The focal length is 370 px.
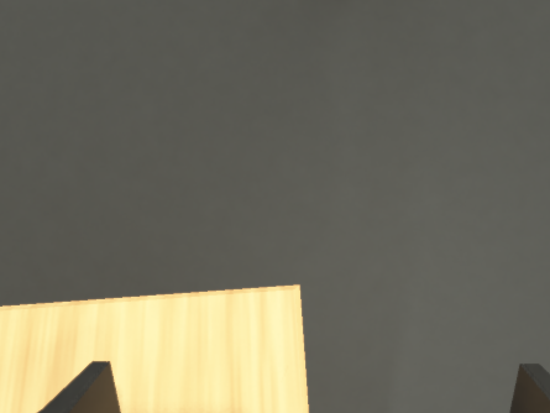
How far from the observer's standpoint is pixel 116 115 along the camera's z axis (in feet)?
3.400

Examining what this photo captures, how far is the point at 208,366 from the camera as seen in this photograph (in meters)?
0.131

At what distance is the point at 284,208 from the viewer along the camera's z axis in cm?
90.5

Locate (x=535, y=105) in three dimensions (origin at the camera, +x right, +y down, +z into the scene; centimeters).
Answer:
(69.0, -26.5, 95.7)

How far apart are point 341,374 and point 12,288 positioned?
30.38 inches

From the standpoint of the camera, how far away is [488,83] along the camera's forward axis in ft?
3.255

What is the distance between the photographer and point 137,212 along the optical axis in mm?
930

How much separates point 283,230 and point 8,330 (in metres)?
0.753

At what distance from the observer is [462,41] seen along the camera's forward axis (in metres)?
1.048

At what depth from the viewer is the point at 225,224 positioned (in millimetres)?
901

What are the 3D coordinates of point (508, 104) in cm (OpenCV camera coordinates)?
(61.9, -26.9, 96.5)

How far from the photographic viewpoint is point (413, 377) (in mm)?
743

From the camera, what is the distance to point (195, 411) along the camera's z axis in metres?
0.126

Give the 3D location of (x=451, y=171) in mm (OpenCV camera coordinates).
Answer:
(443, -87, 908)
